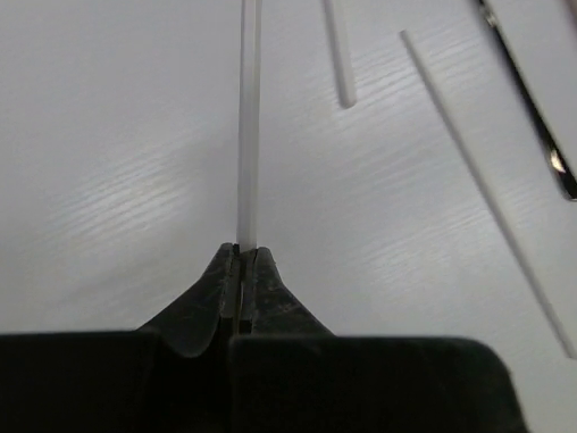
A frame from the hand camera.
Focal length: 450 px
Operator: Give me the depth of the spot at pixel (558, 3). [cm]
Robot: It's 27.0 centimeters away.
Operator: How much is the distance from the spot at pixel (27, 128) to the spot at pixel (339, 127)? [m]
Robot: Roughly 0.168 meters.
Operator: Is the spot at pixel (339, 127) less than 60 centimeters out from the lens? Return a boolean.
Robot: True
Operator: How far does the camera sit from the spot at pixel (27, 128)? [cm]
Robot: Around 22.3 centimeters.
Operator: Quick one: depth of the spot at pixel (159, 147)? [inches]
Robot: 9.3 inches from the camera.
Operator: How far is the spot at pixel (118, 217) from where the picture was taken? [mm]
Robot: I'd estimate 236 millimeters.
